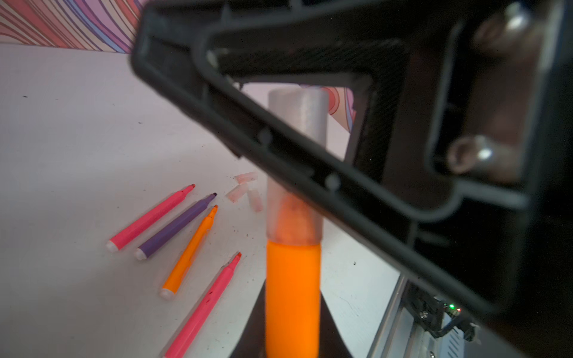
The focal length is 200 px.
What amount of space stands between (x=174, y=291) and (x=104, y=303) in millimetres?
61

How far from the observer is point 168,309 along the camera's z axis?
216 mm

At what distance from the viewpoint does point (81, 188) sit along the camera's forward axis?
252mm

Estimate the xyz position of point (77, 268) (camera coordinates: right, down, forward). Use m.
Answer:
(-0.218, 0.089, 0.207)

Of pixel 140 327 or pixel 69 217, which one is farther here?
pixel 69 217

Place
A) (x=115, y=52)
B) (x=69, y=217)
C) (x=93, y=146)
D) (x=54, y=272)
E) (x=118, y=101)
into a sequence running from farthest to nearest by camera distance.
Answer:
(x=115, y=52) > (x=118, y=101) > (x=93, y=146) > (x=69, y=217) > (x=54, y=272)

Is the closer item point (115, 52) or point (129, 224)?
point (129, 224)

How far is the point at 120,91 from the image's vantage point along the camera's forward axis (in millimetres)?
376

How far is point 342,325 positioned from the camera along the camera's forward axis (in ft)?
0.924

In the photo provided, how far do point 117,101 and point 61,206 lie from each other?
20.6cm

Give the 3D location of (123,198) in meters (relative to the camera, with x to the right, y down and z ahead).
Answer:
(-0.219, 0.029, 0.265)

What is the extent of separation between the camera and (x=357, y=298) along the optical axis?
0.318 meters

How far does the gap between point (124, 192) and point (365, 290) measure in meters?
0.387

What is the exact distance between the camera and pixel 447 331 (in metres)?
0.336

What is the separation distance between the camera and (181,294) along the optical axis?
0.749 ft

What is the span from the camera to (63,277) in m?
0.199

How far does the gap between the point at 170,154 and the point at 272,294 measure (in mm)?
348

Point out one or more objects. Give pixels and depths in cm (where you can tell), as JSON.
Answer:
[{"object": "bench", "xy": [62, 139], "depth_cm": 27.9}, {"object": "clear cap", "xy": [297, 124]}]
